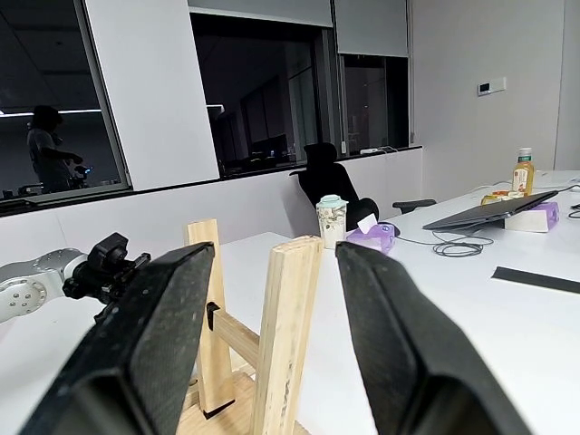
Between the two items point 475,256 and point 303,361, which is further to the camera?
point 475,256

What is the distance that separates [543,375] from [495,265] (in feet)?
1.071

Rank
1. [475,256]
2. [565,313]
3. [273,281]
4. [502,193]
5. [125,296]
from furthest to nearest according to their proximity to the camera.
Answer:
1. [502,193]
2. [475,256]
3. [565,313]
4. [273,281]
5. [125,296]

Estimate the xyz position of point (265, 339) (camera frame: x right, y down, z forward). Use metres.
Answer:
(-0.013, 0.078, 0.203)

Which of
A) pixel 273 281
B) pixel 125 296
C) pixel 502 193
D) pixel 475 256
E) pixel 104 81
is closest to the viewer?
pixel 125 296

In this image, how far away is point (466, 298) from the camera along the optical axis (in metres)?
0.492

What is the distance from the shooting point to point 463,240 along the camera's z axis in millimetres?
750

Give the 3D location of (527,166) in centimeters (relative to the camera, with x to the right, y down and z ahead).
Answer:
(91.8, -25.3, 102.6)

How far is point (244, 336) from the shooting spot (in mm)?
253

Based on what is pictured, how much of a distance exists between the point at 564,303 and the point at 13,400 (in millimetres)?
866

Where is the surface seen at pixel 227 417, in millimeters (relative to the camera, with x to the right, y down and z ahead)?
(-61, 201, 303)

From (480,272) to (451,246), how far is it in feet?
0.532

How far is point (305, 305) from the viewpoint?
0.200 metres

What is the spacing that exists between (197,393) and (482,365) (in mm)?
358

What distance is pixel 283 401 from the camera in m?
0.223

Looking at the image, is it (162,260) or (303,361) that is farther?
(303,361)

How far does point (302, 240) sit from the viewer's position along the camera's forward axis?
19.1 centimetres

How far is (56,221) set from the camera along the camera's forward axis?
4.076ft

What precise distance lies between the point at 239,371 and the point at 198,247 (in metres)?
0.330

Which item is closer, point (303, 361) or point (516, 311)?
point (303, 361)

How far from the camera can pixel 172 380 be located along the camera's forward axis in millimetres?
69

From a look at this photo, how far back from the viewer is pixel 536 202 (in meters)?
0.768

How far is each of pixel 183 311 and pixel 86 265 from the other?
336 millimetres
